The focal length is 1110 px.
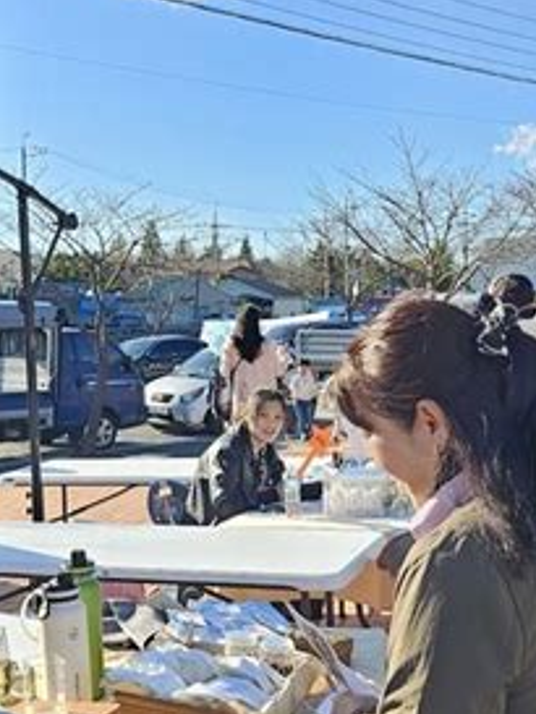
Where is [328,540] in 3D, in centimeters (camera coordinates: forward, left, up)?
(429, -22, -69)

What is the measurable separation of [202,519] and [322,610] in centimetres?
77

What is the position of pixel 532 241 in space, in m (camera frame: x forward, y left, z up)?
(30.42, -7.09, 3.12)

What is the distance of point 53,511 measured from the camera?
954 centimetres

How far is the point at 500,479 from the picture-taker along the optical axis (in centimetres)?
125

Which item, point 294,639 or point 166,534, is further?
point 166,534

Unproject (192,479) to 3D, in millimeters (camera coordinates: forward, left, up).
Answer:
(5756, 394, -630)

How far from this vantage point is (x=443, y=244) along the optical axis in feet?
98.5

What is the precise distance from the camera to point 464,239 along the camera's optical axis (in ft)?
101

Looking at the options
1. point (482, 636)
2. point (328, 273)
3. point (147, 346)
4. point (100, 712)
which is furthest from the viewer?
point (328, 273)

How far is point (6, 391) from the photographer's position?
46.9 feet

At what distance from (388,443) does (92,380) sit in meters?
14.3

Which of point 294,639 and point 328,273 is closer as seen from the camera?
point 294,639

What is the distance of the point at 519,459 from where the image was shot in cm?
128

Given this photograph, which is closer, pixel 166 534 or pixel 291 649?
pixel 291 649

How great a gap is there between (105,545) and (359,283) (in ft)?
122

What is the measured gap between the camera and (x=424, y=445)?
4.57 ft

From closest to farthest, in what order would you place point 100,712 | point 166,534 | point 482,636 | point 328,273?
1. point 482,636
2. point 100,712
3. point 166,534
4. point 328,273

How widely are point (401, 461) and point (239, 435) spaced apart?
159 inches

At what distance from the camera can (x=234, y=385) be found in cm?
850

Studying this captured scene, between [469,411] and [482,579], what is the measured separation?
0.23 m

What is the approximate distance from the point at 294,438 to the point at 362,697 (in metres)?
12.6

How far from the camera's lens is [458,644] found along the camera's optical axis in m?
1.15
